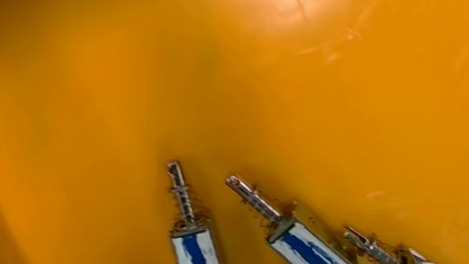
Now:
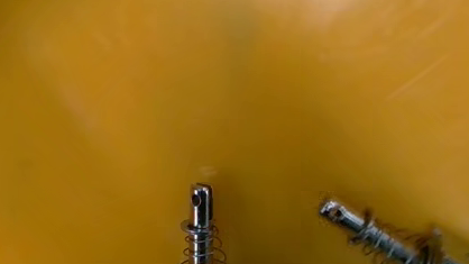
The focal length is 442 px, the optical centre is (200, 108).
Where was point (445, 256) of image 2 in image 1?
[294, 216]
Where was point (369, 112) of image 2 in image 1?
[267, 125]
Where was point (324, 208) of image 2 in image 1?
[229, 179]
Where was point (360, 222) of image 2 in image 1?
[249, 191]
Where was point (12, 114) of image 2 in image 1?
[34, 88]
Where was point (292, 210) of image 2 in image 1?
[211, 178]
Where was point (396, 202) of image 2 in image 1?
[275, 182]
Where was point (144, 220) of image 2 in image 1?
[114, 172]
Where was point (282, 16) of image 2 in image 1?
[223, 56]
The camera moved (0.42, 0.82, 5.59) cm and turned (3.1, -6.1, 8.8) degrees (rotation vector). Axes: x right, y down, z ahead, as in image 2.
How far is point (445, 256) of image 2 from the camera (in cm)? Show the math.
Match in image 1: (294, 216)
Lens distortion: small
Without the rotation = (294, 216) rotated by (-3.1, 6.1, -8.8) degrees = (364, 225)
Parallax in x = 364 - 445 = -81 px
Pixels from centre = 364 - 200 = 164 px
Depth = (focal length * move right - pixels from centre * move ahead) / parallax = (442 * 0.42 - 164 * 5.59) / (-81) = (185.64 - 916.76) / (-81) = -731.12 / (-81) = 9.0 cm
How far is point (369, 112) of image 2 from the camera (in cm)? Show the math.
Match in image 1: (267, 125)
Lens distortion: small
Without the rotation = (267, 125) rotated by (-3.1, 6.1, -8.8) degrees = (320, 135)
Parallax in x = 320 - 369 = -49 px
Pixels from centre = 320 - 200 = 120 px
Depth = (focal length * move right - pixels from centre * move ahead) / parallax = (442 * 0.42 - 120 * 5.59) / (-49) = (185.64 - 670.8) / (-49) = -485.16 / (-49) = 9.9 cm
